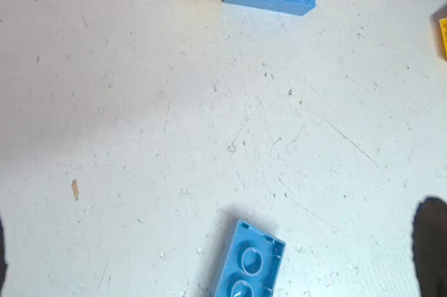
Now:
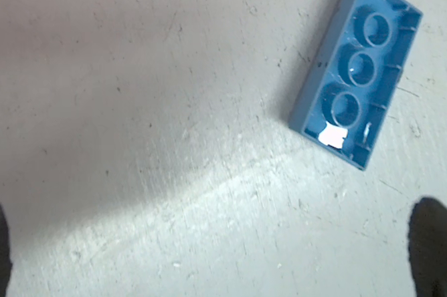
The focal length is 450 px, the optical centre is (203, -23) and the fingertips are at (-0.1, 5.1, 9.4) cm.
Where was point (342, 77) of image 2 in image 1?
out of view
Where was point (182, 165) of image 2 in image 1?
out of view
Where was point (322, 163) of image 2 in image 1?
out of view
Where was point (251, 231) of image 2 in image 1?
out of view
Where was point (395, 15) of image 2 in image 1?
[268, 245]
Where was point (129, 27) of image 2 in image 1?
[73, 282]
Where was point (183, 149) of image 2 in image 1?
out of view
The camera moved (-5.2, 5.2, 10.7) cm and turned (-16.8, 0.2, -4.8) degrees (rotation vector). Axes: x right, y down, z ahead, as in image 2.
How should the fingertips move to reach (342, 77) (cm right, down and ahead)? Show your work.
Match in image 1: out of view, so can't triangulate
Depth by eye ≈ 17.6 cm
Right of the camera ≈ 5.5 cm
Down from the camera ≈ 3.7 cm
From the fingertips = (right, down, depth) - fingertips = (5.5, 3.7, 17.6) - (-0.1, 5.1, 9.4) = (5.6, -1.4, 8.2) cm
Between the fingers? no
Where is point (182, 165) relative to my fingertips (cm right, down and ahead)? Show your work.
Match in image 1: out of view, so can't triangulate
Depth by eye ≈ 16.1 cm
Right of the camera ≈ -0.8 cm
Down from the camera ≈ 6.3 cm
From the fingertips = (right, down, depth) - fingertips = (-0.8, 6.3, 16.1) - (-0.1, 5.1, 9.4) = (-0.7, 1.2, 6.7) cm
Between the fingers? no
